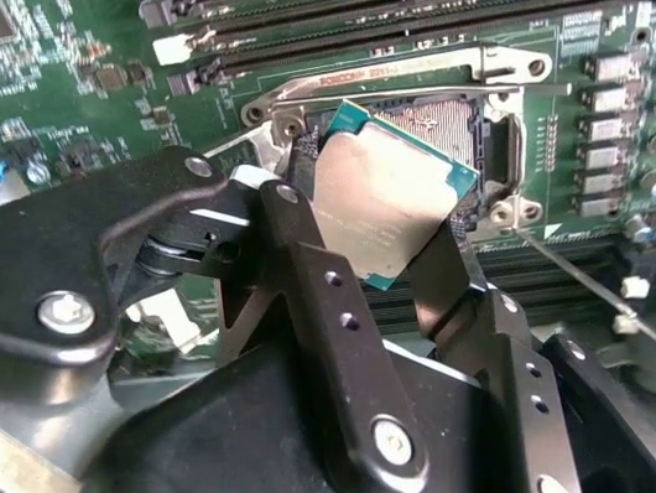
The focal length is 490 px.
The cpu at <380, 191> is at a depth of 0.143 metres.
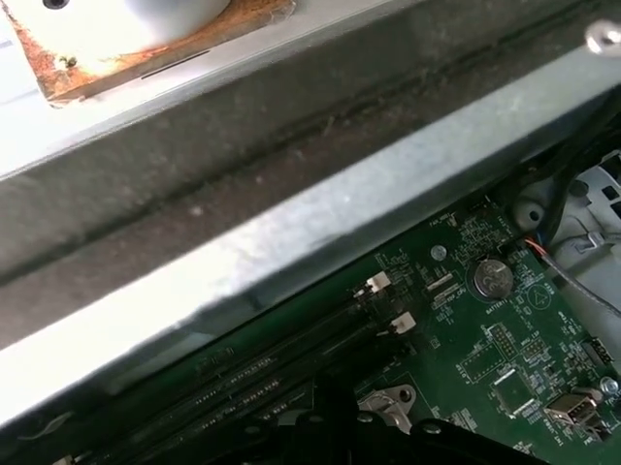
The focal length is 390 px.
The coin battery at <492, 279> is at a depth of 0.185 metres.
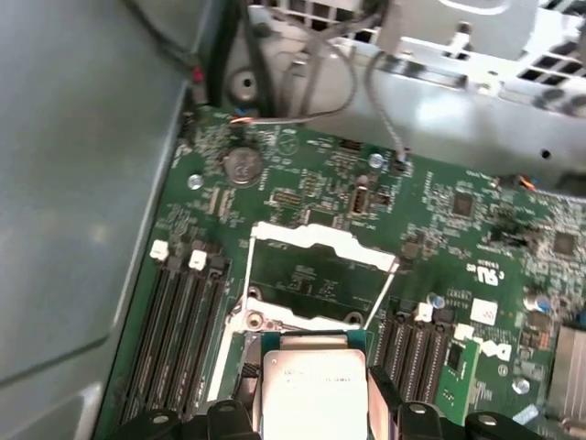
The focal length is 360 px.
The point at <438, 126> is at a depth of 0.219 metres.
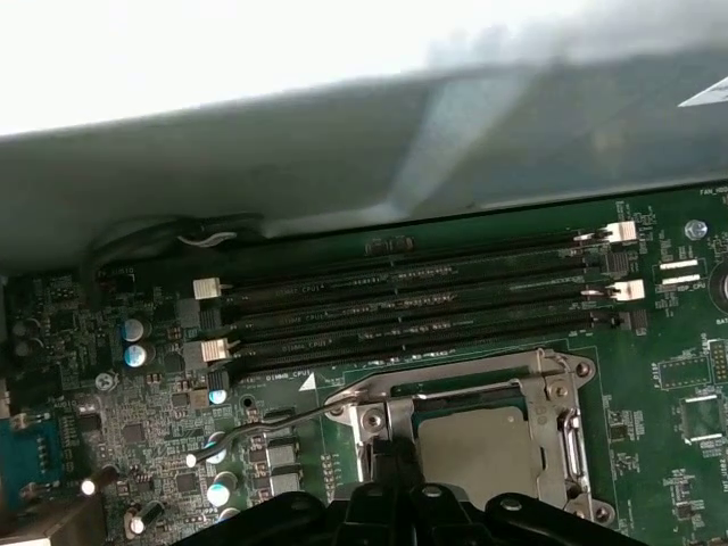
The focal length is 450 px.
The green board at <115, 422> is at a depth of 0.164 metres.
